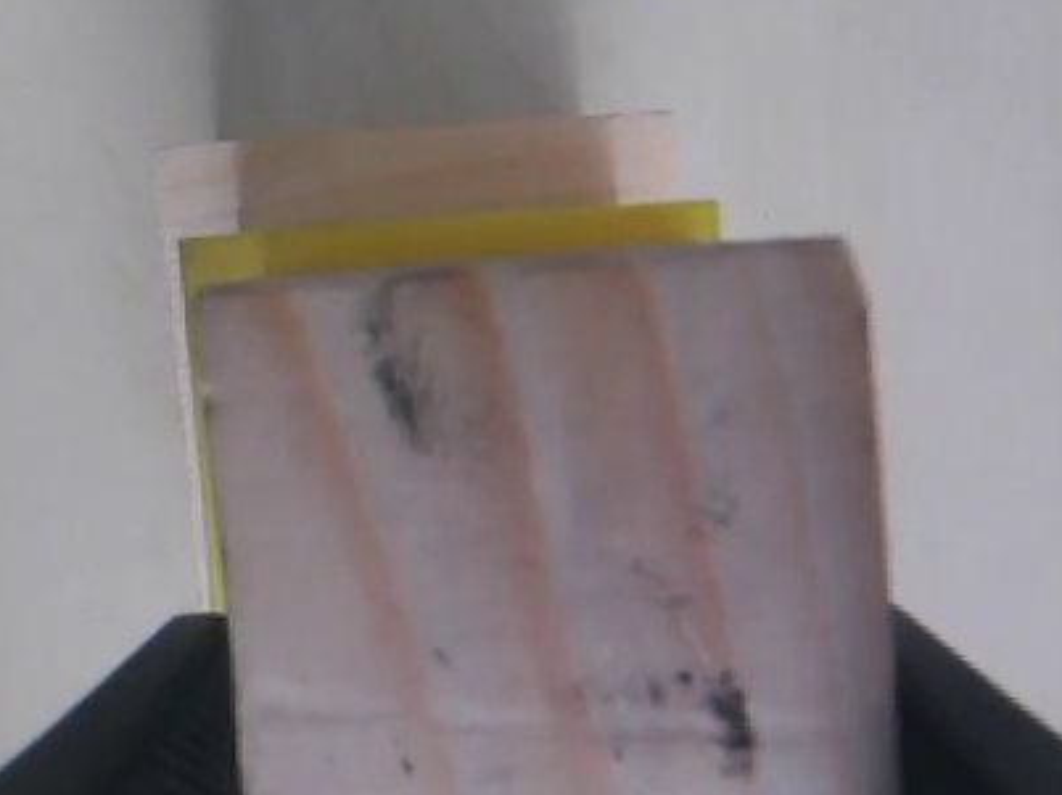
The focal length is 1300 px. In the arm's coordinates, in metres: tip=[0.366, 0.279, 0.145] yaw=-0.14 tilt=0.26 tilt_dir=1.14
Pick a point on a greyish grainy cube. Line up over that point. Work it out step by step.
Greyish grainy cube: pixel (550, 592)
Going straight down, the gripper lands at: (537, 710)
Error right in the image ≈ -0.001 m
Error up in the image ≈ 0.016 m
Image right, in the arm's axes = (cos(yaw), sin(yaw)) = (cos(-0.14), sin(-0.14)) = (0.990, -0.140)
Image up, in the arm's axes = (-sin(yaw), cos(yaw)) = (0.140, 0.990)
Move = error right * image right + error up * image up = -0.001 * (0.990, -0.140) + 0.016 * (0.140, 0.990) = (0.001, 0.016) m
Target = tip + move = (0.366, 0.279) + (0.001, 0.016) = (0.367, 0.295) m
Distance to move = sqrt(0.001^2 + 0.016^2) = 0.016 m
Lined up before the move (within 0.02 m)? 0.016 < 0.02, so yes
